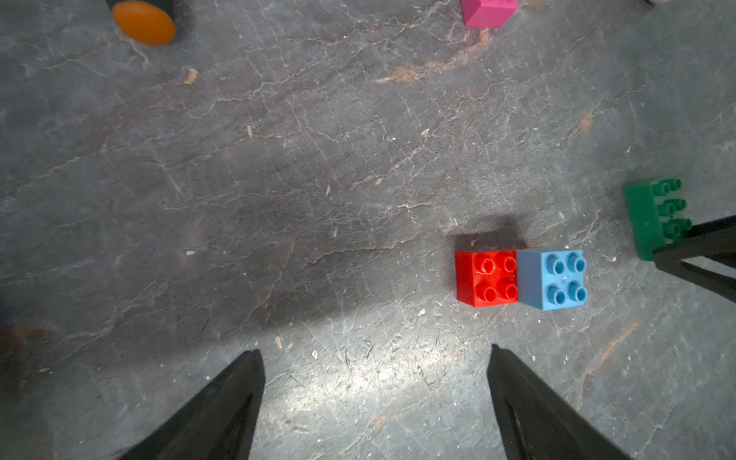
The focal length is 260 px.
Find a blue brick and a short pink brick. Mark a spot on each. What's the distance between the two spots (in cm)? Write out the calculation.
Blue brick: pixel (550, 283), depth ≈ 14.9 cm
Short pink brick: pixel (487, 18), depth ≈ 18.4 cm
Difference across the image ≈ 17.2 cm
Depth difference = 18.4 - 14.9 = 3.5 cm
Straight-line distance = √(difference across the image² + depth difference²) = √(17.2² + 3.5²) = 17.6 cm
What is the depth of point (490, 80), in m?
0.193
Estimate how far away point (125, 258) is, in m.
0.128
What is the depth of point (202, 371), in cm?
13.4
